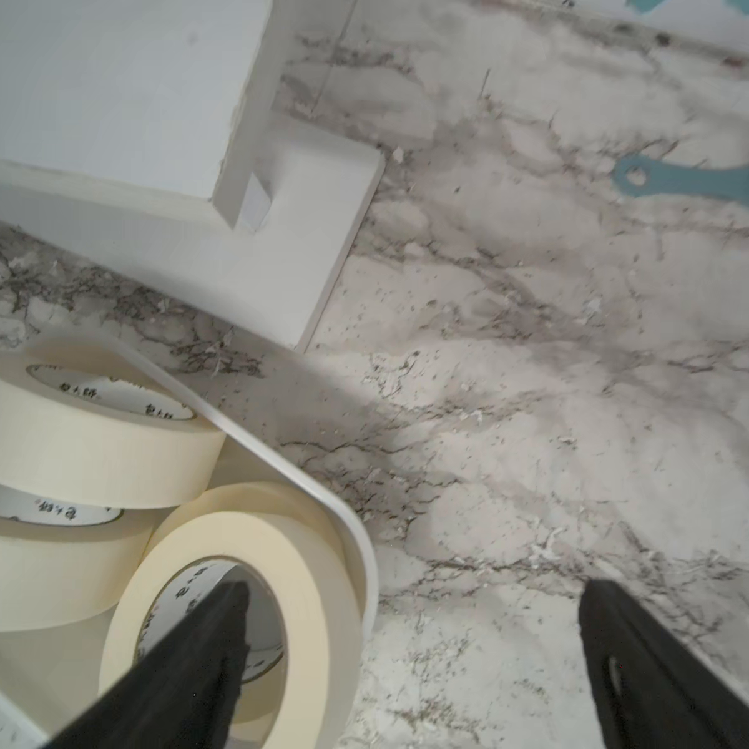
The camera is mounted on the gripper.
To center the gripper on the roll at (70,435), go left or right?
Answer:
That's left.
What forward advance puts the fingertips level with the roll at (70,435)?
Answer:
Still 72 millimetres.
